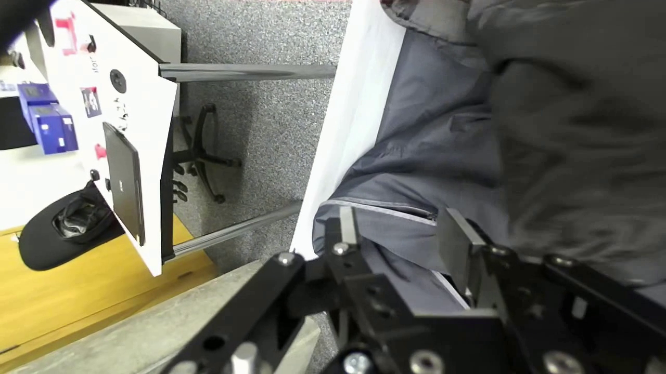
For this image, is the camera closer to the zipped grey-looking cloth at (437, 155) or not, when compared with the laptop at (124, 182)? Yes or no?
yes
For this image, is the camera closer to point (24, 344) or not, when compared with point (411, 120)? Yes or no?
no
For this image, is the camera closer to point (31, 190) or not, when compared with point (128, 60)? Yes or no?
no
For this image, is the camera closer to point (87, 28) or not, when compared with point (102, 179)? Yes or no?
yes
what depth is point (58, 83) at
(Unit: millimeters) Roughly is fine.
~1618 mm
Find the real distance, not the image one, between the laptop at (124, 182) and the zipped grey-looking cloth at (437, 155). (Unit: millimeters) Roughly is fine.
~1094 mm
